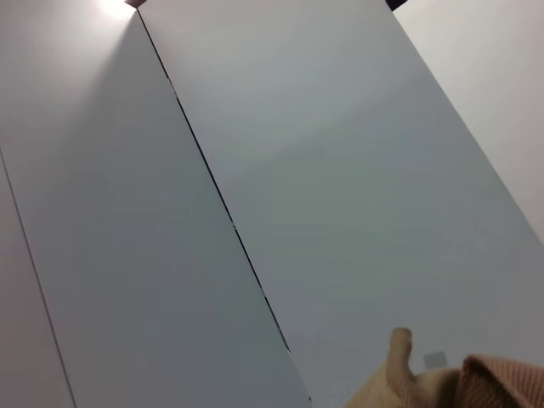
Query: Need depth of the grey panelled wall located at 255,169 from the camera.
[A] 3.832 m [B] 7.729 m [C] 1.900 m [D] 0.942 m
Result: [D] 0.942 m
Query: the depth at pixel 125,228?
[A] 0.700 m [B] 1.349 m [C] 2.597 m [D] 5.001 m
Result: [A] 0.700 m
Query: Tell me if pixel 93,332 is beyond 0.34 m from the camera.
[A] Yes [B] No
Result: [A] Yes
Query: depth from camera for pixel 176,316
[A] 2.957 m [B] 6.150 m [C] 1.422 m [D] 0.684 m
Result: [D] 0.684 m
